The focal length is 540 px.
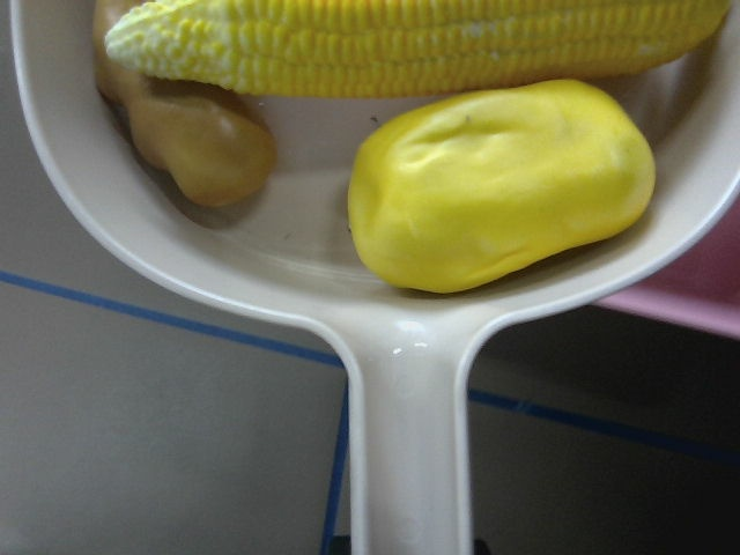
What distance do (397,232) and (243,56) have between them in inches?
2.75

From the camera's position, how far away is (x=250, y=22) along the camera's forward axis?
0.153m

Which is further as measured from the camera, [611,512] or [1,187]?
[1,187]

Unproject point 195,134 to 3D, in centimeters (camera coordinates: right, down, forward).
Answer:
(-5.8, -4.8, 17.9)

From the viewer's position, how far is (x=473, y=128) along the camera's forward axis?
153 millimetres

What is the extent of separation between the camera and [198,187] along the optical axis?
0.602ft

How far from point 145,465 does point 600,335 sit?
1.390 ft

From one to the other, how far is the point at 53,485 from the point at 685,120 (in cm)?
62.0

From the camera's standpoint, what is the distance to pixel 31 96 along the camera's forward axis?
0.541ft

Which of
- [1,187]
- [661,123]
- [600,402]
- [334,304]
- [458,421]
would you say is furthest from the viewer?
[1,187]

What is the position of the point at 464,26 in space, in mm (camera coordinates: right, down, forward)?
(27, -73, 153)

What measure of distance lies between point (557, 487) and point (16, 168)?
1.800 feet

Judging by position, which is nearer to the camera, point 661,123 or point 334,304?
point 334,304

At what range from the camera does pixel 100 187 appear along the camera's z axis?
0.171 metres

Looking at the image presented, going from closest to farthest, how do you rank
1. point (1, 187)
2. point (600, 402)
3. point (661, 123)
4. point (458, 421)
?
1. point (458, 421)
2. point (661, 123)
3. point (600, 402)
4. point (1, 187)

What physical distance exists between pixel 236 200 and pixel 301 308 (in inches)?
2.20

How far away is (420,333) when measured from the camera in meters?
0.146

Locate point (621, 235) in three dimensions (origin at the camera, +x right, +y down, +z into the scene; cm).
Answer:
(7.7, -1.4, 16.5)

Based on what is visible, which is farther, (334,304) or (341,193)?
(341,193)

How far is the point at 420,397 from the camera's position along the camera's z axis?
5.42 inches

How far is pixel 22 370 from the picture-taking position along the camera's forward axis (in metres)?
0.531

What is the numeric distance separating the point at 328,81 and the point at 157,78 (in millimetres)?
61

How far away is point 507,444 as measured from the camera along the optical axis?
0.422 meters
